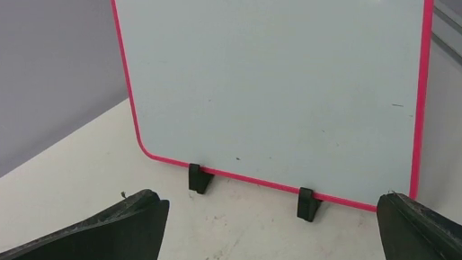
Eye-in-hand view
[request] Compute the distance along the gripper's forward axis from the finger tips to the whiteboard at (274, 29). Report lengths in m. A rough figure will do. Digits only.
[reply] 0.22
[request] For this frame, decide whether the end effector is aligned with the whiteboard at (274, 29) to within 0.033m.
[reply] Nope
